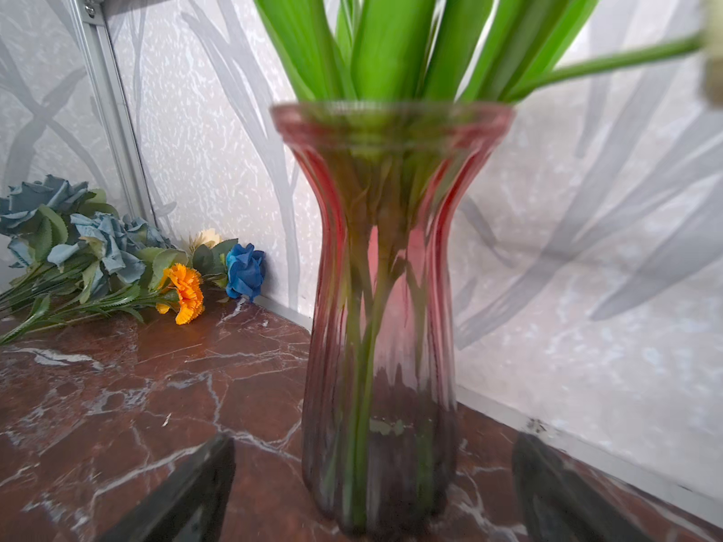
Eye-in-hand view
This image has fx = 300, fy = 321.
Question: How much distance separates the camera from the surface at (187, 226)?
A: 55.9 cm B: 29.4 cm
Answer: A

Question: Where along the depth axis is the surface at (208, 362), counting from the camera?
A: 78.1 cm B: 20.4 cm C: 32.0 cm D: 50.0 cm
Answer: C

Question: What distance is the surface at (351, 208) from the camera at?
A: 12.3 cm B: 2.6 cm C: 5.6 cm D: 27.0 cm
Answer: A

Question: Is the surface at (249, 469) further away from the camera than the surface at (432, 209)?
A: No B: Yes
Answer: B

